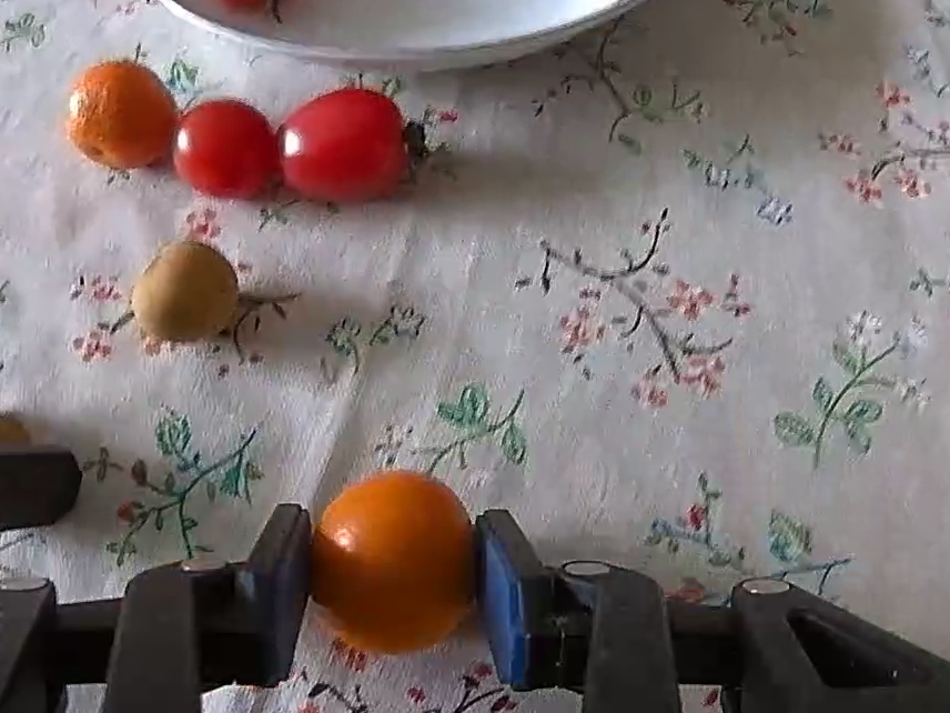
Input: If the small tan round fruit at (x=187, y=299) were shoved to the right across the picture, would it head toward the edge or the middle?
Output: the middle
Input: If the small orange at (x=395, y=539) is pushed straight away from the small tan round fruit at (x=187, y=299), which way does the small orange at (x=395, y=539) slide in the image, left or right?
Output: right
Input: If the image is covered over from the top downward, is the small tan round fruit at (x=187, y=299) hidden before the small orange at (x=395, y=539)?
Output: yes
